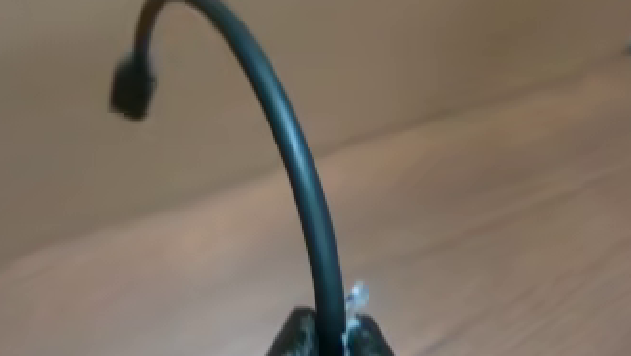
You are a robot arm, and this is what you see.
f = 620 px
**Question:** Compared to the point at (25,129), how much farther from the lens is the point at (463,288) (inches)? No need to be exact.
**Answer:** 6 inches.

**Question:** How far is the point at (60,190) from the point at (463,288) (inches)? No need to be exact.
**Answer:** 17 inches.

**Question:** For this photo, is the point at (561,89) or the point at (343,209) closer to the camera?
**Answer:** The point at (343,209).

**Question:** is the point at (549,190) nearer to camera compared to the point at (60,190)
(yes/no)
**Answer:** No.

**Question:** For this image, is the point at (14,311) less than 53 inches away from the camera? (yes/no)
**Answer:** Yes.

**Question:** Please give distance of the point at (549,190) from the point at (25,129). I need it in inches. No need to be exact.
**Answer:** 23 inches.

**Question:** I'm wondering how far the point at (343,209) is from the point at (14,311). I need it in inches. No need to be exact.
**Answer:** 14 inches.

